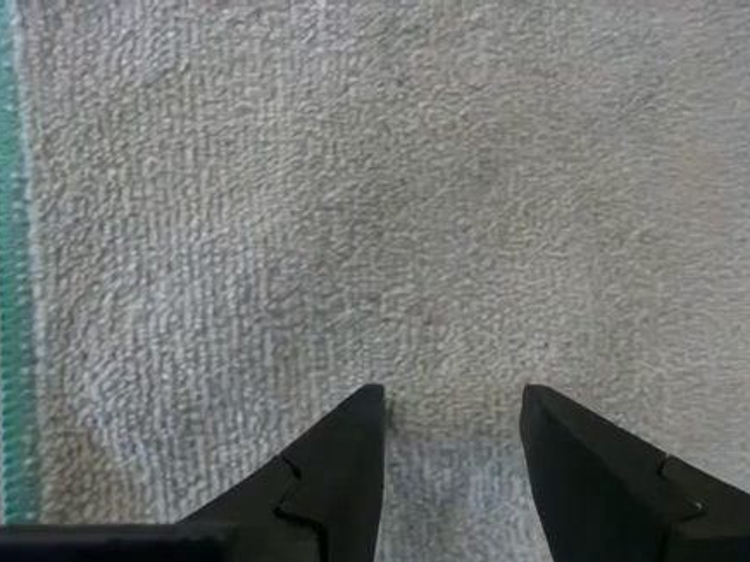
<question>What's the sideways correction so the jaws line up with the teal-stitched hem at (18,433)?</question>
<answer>Roughly 8.4 centimeters to the left for the teal-stitched hem at (18,433).</answer>
